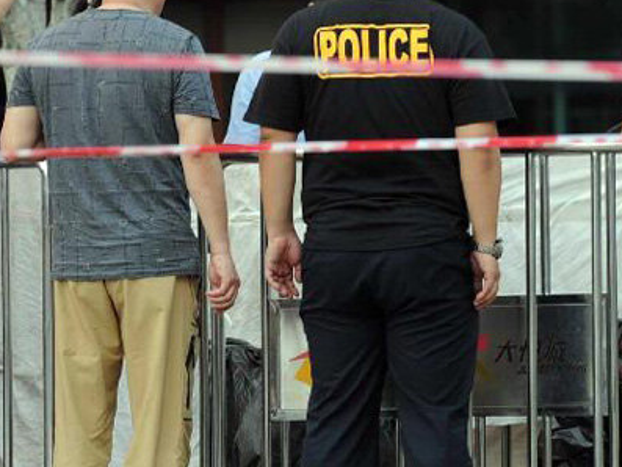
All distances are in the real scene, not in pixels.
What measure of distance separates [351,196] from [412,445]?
68 cm

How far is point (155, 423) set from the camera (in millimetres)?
12615

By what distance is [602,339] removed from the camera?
13157 mm

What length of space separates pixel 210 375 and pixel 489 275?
156 centimetres

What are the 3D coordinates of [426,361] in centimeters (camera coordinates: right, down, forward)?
(31, 34, 1228)

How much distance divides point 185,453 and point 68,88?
3.45ft

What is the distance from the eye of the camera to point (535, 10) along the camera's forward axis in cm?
3879

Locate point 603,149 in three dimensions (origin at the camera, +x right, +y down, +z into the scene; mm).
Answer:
(819, -234, 13044)

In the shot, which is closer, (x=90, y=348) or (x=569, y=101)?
(x=90, y=348)

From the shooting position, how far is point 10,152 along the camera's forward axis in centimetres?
1290

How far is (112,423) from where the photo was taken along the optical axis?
12.9 metres

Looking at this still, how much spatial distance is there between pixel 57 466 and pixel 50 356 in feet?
2.18

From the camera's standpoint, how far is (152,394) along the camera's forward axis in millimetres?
12583

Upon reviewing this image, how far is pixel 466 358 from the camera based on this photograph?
12401mm

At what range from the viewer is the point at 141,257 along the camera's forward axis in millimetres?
12635

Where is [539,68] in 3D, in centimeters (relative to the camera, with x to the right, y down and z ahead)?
(47, -34, 954)

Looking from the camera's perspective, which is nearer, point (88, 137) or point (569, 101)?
point (88, 137)

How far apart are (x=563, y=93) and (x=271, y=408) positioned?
25.3 metres

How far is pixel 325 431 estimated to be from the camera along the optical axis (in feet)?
40.9

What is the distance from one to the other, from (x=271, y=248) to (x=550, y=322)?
0.98 m

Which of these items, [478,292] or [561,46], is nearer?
[478,292]
